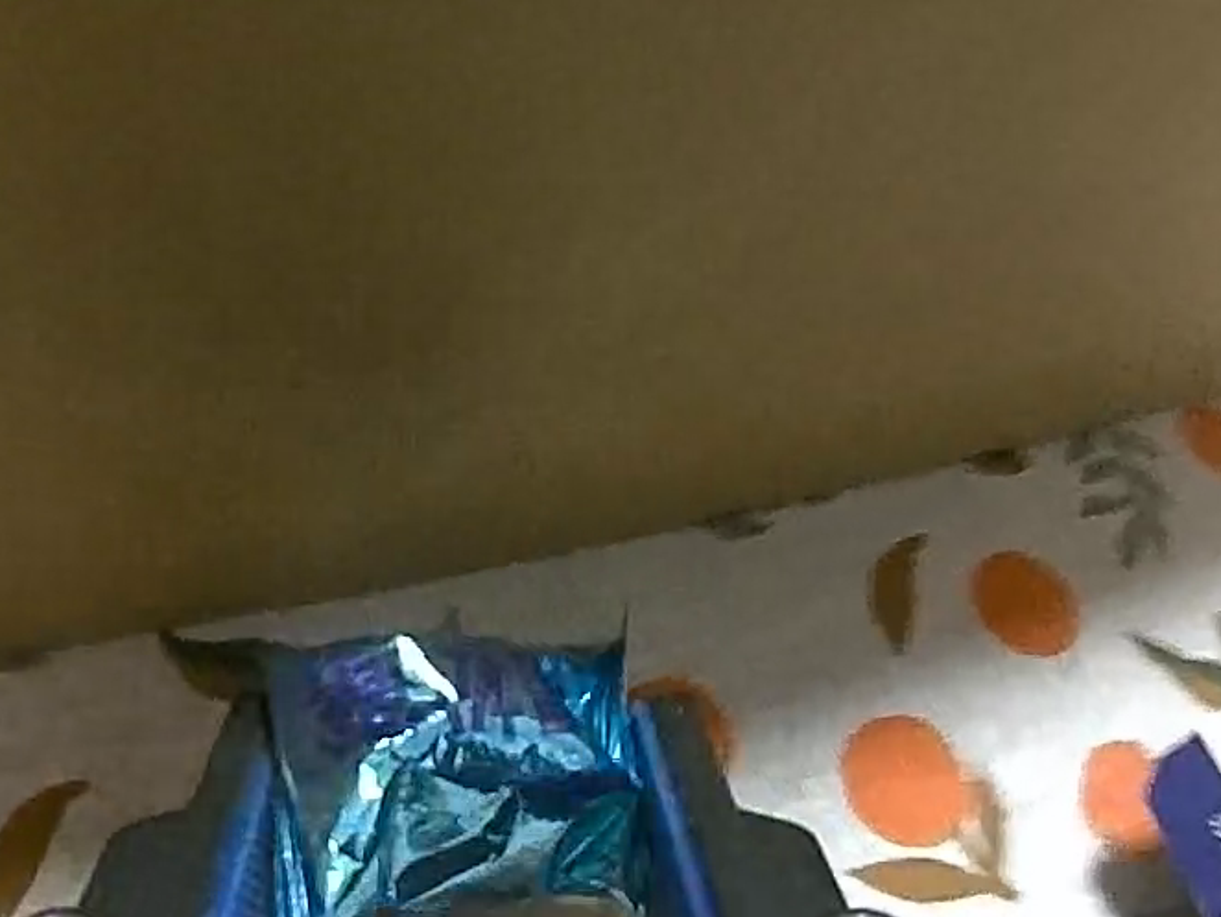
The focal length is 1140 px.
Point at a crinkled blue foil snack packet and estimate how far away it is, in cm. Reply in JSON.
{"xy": [454, 770], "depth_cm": 10.2}
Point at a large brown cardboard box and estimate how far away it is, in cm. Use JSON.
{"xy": [279, 71], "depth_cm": 9.8}
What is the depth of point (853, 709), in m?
0.151
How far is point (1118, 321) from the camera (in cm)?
17.2
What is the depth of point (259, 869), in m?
0.089
